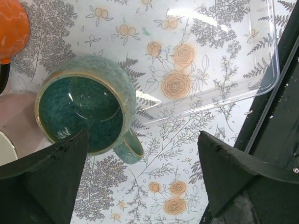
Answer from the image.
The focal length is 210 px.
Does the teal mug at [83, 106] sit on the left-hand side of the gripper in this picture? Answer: yes
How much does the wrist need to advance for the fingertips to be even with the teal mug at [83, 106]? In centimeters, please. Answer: Roughly 10 cm.
